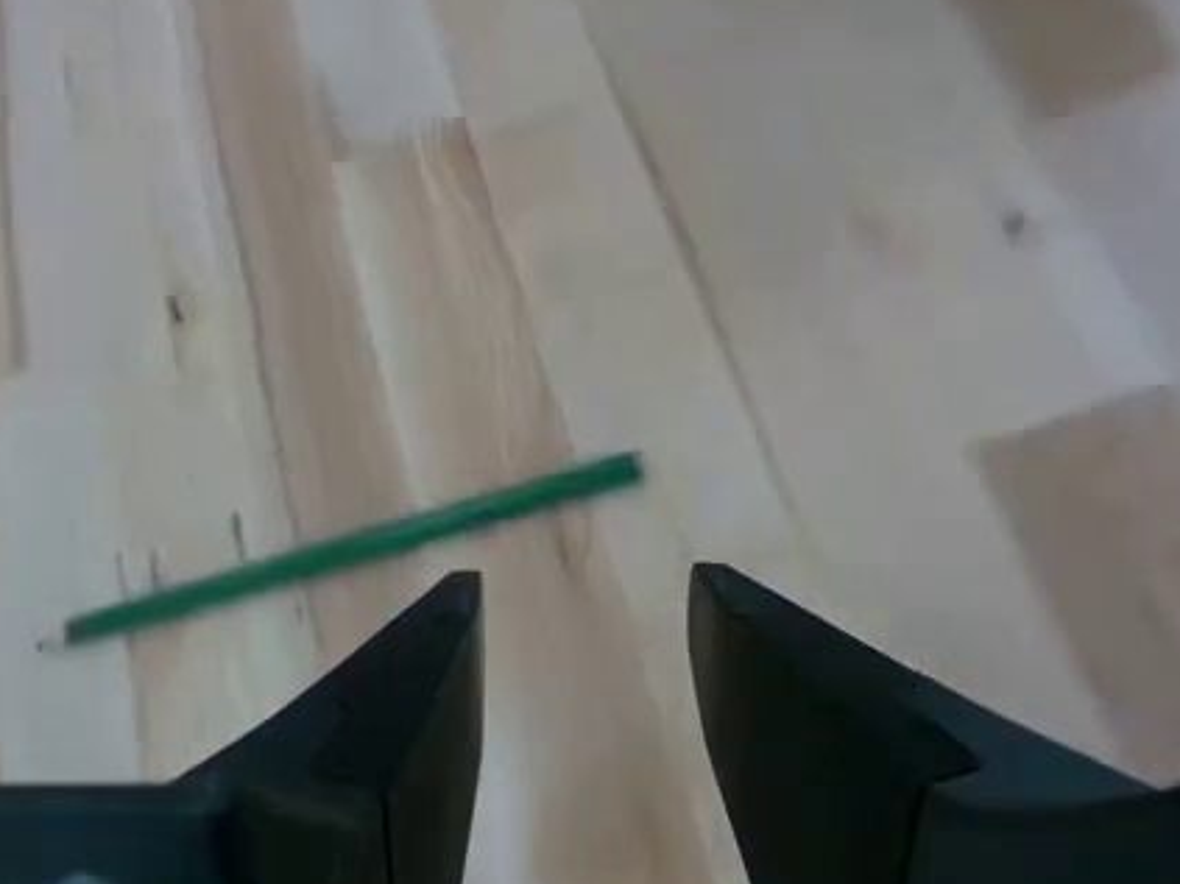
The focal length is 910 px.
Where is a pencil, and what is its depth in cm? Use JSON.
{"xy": [350, 547], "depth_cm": 24.1}
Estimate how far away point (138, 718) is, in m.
0.24
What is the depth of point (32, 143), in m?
0.32
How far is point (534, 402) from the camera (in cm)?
24.1
